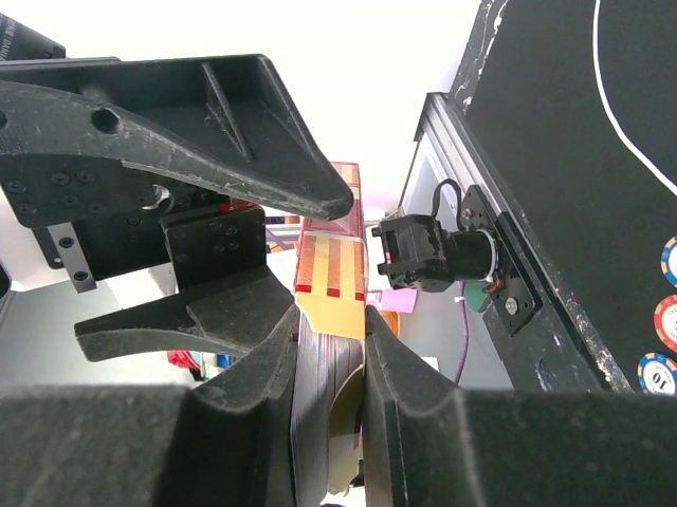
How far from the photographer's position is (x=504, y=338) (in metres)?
0.508

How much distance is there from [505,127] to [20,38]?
45.5 cm

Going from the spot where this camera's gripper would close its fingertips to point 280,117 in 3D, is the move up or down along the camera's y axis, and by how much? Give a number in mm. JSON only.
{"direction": "up", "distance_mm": 72}

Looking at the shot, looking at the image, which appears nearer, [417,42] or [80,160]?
[80,160]

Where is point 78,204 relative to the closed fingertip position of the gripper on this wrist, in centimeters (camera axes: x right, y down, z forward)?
(-10.3, -4.1, 1.5)

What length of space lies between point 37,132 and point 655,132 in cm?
37.2

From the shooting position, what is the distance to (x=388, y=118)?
2.321ft

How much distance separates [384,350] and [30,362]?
257.9 centimetres

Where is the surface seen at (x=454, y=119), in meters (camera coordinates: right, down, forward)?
(0.171, -0.204, 0.612)

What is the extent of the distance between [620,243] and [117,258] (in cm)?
36.2

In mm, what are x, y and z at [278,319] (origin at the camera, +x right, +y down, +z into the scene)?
(-29, 30, 202)

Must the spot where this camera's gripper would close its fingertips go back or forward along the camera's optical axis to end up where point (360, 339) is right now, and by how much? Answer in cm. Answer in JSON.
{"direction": "back", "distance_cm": 4.0}

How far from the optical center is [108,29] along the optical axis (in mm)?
535

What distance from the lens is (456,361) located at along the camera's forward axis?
2.098ft

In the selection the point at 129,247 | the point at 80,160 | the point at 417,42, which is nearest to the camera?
the point at 80,160

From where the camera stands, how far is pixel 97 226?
0.621 ft

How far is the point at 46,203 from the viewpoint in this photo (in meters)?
0.158

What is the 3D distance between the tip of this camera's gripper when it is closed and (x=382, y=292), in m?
0.659

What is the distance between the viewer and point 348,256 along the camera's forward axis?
0.437 feet

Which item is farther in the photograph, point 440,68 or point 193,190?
point 440,68

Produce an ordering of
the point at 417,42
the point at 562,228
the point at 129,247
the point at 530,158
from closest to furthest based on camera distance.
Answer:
the point at 129,247 → the point at 562,228 → the point at 530,158 → the point at 417,42

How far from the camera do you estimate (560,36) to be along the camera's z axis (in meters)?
0.390

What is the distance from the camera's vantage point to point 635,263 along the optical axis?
1.054ft

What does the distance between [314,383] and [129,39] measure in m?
0.616

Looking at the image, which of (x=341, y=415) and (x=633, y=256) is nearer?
(x=341, y=415)

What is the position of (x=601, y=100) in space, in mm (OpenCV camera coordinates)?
(221, -133, 346)

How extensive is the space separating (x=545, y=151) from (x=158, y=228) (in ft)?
1.247
